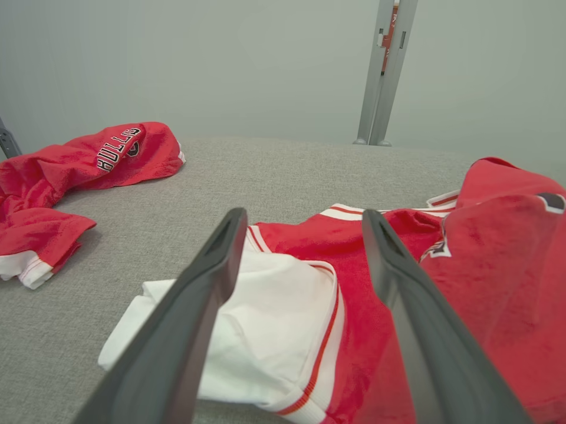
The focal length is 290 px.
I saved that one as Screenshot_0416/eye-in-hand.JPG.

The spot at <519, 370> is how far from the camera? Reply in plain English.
The spot at <519, 370> appears at a camera distance of 14.6cm.

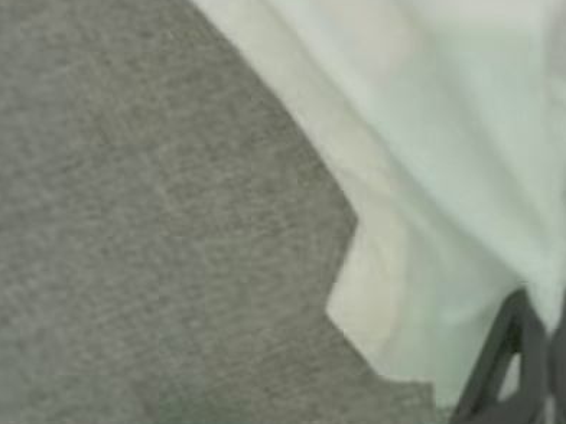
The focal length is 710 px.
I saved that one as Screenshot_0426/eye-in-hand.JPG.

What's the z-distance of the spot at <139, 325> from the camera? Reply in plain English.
The spot at <139, 325> sits 13.9cm from the camera.

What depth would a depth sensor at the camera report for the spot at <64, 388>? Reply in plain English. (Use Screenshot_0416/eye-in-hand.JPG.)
Relative to the camera, the spot at <64, 388> sits at a depth of 17.8cm.

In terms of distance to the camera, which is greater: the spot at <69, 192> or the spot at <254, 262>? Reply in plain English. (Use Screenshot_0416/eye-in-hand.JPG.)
Of the pair the spot at <69, 192> and the spot at <254, 262>, the one farther out is the spot at <69, 192>.

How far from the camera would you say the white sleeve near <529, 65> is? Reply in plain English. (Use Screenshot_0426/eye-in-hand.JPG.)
The estimated depth of the white sleeve near <529, 65> from the camera is 10.5cm.

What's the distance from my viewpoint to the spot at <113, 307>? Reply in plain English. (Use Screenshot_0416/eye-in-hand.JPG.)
The photo places the spot at <113, 307> at a depth of 21.7cm.

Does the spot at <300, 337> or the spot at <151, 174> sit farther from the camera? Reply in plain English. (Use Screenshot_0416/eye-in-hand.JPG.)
Between the spot at <300, 337> and the spot at <151, 174>, the object deeper in the scene is the spot at <151, 174>.

